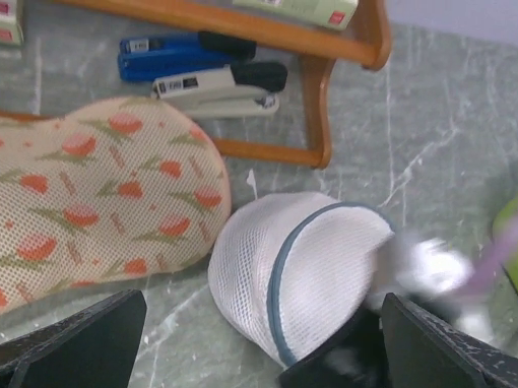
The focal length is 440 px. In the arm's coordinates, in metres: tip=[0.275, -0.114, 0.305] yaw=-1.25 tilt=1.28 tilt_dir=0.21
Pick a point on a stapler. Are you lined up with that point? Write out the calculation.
Stapler: at (232, 90)
Going straight down, the gripper lands at: (158, 372)
Offset right in the image ~ 0.038 m
Offset up in the image ~ 0.292 m
Image right, in the arm's axes = (cos(yaw), sin(yaw)) = (cos(-1.25), sin(-1.25)) = (0.315, -0.949)
Image up, in the arm's axes = (-sin(yaw), cos(yaw)) = (0.949, 0.315)
Move = offset right * image right + offset up * image up = 0.038 * (0.315, -0.949) + 0.292 * (0.949, 0.315) = (0.289, 0.056) m
New position = tip + move = (0.275, -0.114) + (0.289, 0.056) = (0.564, -0.058) m
Length of the move = sqrt(0.289**2 + 0.056**2) = 0.294 m
Lined up (within 0.02 m)? 0.294 >= 0.02, so no
